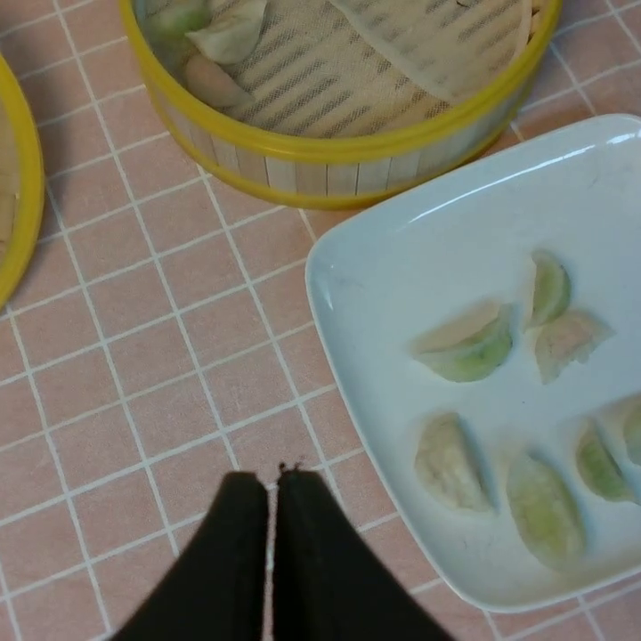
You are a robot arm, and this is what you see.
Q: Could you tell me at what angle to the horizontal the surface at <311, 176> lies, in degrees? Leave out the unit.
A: 90
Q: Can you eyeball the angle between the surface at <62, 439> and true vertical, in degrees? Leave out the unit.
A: 90
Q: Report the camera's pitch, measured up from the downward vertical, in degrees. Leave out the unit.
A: 17
